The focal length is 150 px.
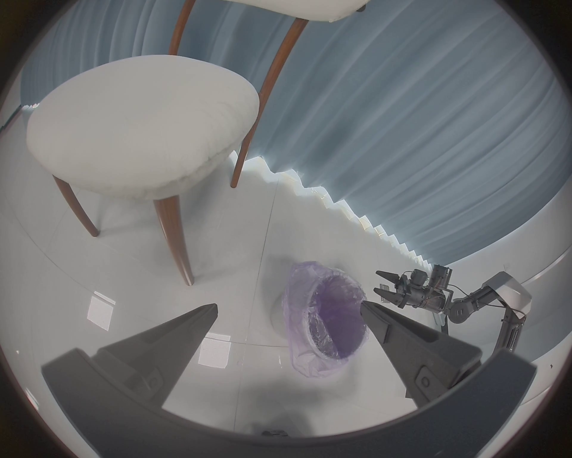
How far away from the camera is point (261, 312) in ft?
1.565

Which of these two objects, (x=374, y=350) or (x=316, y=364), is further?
(x=374, y=350)

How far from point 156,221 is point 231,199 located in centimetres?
29.4

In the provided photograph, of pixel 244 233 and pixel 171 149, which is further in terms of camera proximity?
pixel 244 233

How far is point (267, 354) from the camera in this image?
42.2 centimetres

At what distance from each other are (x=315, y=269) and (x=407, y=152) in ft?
2.260

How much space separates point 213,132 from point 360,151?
741mm

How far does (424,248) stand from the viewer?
115.5cm

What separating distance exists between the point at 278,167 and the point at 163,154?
68.6cm

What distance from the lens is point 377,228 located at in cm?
107.4

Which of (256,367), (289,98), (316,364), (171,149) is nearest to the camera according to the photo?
(171,149)

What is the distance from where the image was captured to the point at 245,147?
1.484ft

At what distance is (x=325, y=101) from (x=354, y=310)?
0.692 m

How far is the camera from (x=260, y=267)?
545 mm

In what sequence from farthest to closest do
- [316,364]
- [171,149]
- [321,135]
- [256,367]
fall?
[321,135] > [256,367] > [316,364] > [171,149]

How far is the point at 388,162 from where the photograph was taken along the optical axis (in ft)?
1.970

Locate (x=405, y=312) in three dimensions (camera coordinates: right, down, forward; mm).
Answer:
(879, 608, 869)

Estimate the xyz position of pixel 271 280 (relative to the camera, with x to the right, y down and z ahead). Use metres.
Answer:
(-0.051, 0.185, 0.544)

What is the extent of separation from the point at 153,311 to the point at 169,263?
0.503ft

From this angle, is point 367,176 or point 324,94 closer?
point 324,94

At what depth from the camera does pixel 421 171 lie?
0.585 meters

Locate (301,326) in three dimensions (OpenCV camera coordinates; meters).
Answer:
(0.034, 0.205, 0.292)

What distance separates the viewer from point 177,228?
0.164 m
